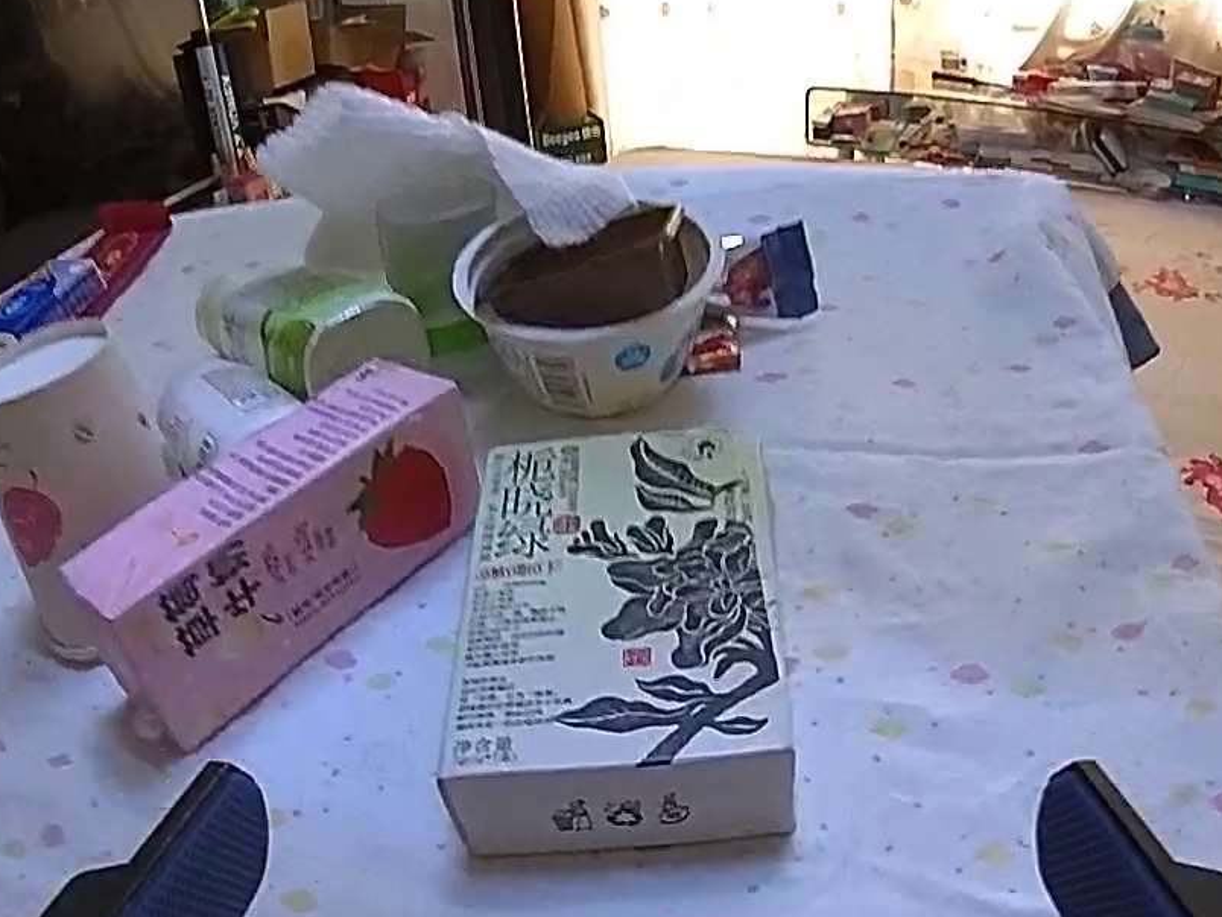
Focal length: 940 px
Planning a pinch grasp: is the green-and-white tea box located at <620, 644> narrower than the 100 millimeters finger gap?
yep

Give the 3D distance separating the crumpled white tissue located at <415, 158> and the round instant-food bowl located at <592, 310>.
approximately 101 millimeters

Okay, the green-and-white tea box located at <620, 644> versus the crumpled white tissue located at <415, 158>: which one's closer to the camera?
the green-and-white tea box

